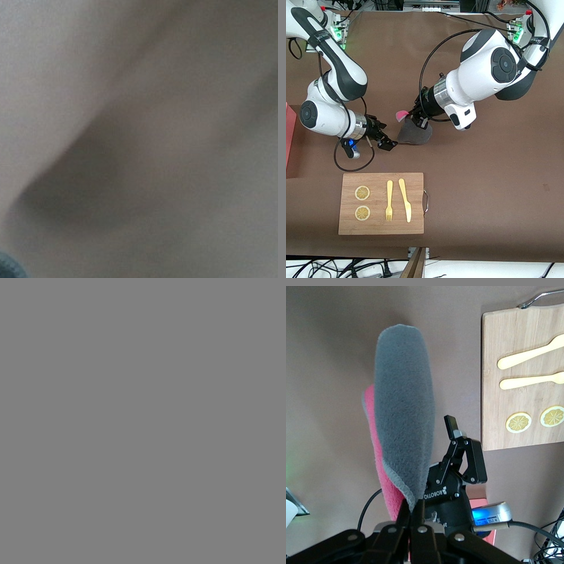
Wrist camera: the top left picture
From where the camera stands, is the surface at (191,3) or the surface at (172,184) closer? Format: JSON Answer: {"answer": "surface at (191,3)"}
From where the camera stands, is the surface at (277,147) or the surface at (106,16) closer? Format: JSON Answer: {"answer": "surface at (106,16)"}
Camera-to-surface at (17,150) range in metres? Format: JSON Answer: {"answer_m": 0.273}
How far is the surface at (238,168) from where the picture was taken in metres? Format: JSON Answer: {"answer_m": 0.278}
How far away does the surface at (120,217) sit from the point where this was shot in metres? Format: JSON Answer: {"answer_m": 0.302}
